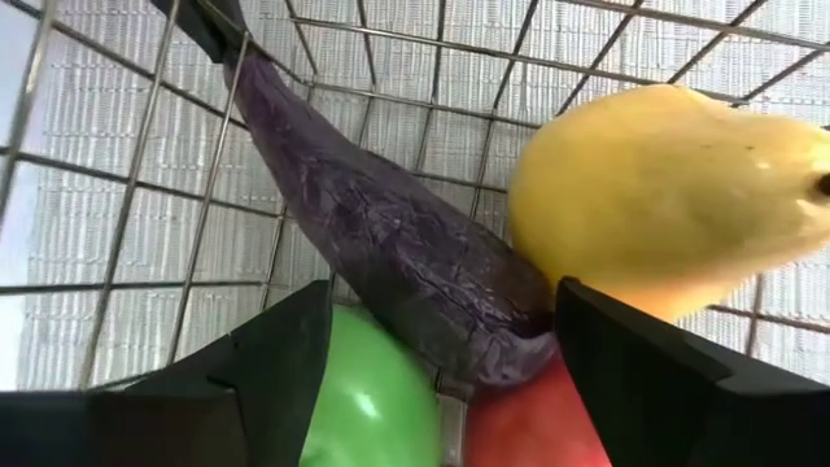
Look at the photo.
1. If this image were rotated a full 360 degrees, on which side of the long purple eggplant at pixel [450, 291] would the yellow pear at pixel [669, 190] be, left or right?
right
2. Is it wrong to say that the yellow pear at pixel [669, 190] sits right of the long purple eggplant at pixel [450, 291] from the camera's point of view?
no
